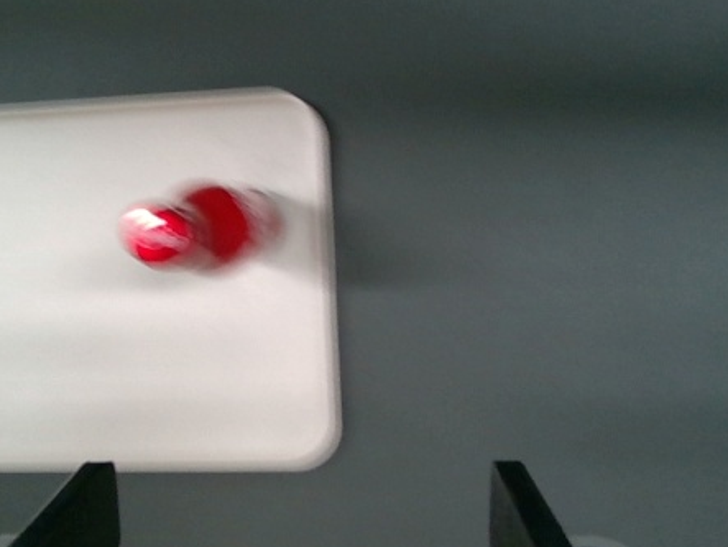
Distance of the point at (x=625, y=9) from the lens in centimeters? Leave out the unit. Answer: 42.1
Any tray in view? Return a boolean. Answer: true
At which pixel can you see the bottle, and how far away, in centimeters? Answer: (x=202, y=229), 28.9 cm
